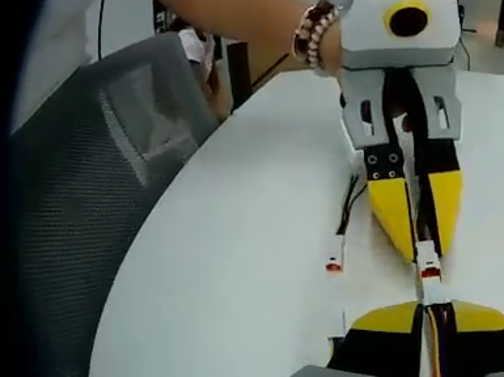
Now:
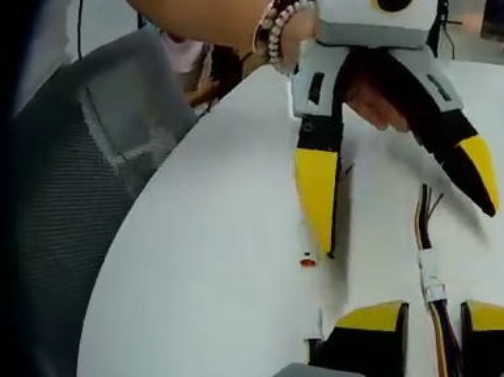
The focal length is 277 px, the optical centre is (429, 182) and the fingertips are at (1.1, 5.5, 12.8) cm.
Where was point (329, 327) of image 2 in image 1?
[347, 328]
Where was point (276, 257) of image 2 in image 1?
[301, 259]
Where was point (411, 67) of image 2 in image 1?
[423, 88]
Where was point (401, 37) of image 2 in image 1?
[422, 56]
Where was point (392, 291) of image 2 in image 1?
[410, 292]
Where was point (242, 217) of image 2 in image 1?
[268, 221]
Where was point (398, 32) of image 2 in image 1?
[416, 52]
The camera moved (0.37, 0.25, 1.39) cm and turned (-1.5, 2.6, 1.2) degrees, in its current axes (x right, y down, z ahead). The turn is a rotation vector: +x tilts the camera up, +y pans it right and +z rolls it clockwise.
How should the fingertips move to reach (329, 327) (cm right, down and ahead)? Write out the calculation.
In image 1: (347, 328)
Lens distortion: too large to triangulate
Depth ~ 11.9 cm
Right of the camera ~ -5.0 cm
Down from the camera ~ 7.3 cm
From the fingertips = (right, down, depth) - fingertips = (-5.0, 7.3, 11.9) - (1.1, 5.5, 12.8) = (-6.1, 1.8, -0.9) cm
Would the fingertips close on that exact spot? no
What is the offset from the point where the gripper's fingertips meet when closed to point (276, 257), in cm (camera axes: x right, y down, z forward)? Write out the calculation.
In image 1: (301, 259)
Lens distortion: too large to triangulate
Depth ~ 14.6 cm
Right of the camera ~ -9.3 cm
Down from the camera ~ 4.6 cm
From the fingertips = (right, down, depth) - fingertips = (-9.3, 4.6, 14.6) - (1.1, 5.5, 12.8) = (-10.4, -0.9, 1.8) cm
Would the fingertips close on that exact spot? no
